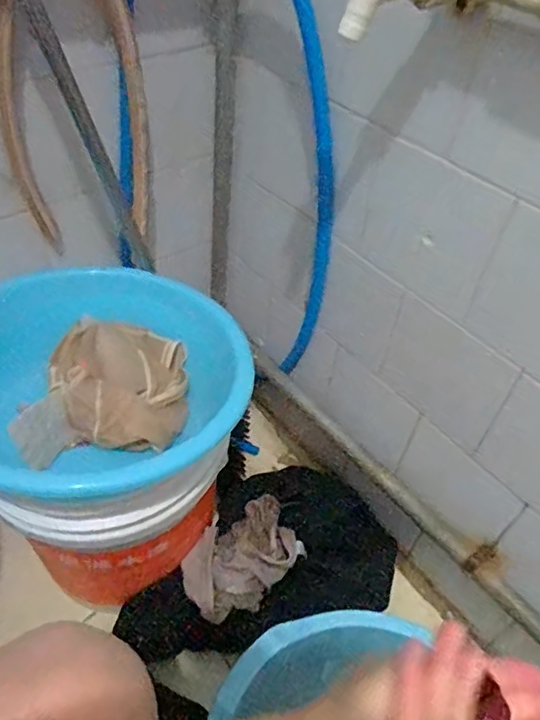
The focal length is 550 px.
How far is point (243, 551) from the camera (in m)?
0.739
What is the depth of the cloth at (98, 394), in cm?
63.4
